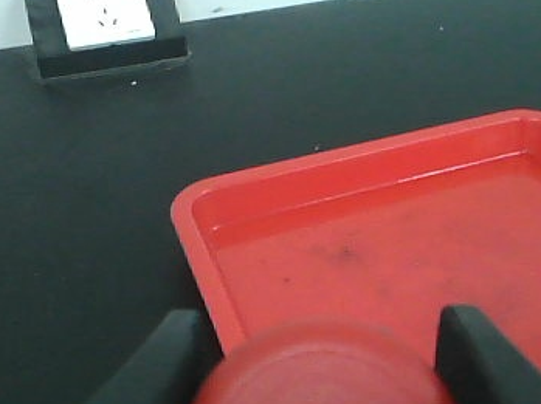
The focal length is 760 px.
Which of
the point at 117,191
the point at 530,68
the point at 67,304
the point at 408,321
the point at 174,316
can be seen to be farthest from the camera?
the point at 530,68

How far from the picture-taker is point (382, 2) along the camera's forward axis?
35.85 inches

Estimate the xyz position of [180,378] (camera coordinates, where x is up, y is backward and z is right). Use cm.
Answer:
(-2.2, -9.9, -1.1)

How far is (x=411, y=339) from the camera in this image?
473 mm

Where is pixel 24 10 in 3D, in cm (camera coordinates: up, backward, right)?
(20.4, -82.6, -25.9)

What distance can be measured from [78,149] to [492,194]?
0.351 m

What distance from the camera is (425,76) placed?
29.88 inches

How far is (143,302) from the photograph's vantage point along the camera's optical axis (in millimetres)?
516

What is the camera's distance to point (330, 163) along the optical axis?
582mm

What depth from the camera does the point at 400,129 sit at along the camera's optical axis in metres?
0.679

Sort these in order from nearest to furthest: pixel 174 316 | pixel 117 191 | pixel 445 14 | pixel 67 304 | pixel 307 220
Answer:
pixel 174 316 → pixel 67 304 → pixel 307 220 → pixel 117 191 → pixel 445 14

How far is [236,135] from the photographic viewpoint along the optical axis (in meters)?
0.682

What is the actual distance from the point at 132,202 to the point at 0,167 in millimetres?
130

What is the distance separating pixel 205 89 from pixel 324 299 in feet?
1.055

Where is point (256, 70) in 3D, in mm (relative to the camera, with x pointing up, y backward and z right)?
(135, -782, -14)

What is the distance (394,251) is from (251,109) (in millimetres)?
243

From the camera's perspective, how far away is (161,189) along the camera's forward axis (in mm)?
618

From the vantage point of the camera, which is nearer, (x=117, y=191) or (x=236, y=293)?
(x=236, y=293)

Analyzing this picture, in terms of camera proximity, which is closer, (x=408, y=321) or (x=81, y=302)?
(x=408, y=321)

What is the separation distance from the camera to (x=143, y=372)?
0.321 ft

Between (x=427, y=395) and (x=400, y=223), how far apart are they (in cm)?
46.9

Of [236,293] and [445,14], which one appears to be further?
[445,14]

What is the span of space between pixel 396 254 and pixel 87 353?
0.213 metres
